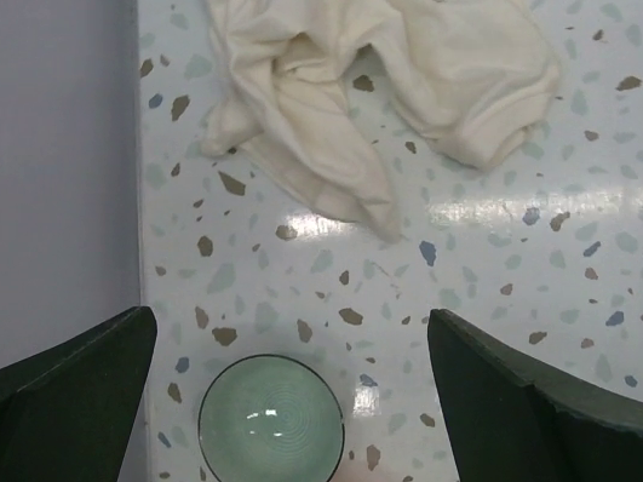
Quick one: depth of the point at (400, 468)?
A. 754 mm
B. 206 mm
C. 1441 mm
D. 394 mm
Answer: D. 394 mm
What depth would a depth sensor at the camera report for the point at (374, 135)?
A. 658 mm
B. 1049 mm
C. 413 mm
D. 259 mm
Answer: C. 413 mm
how far away is the table at pixel (601, 246) from the point at (277, 22)
A. 310 mm
B. 150 mm
Answer: A. 310 mm
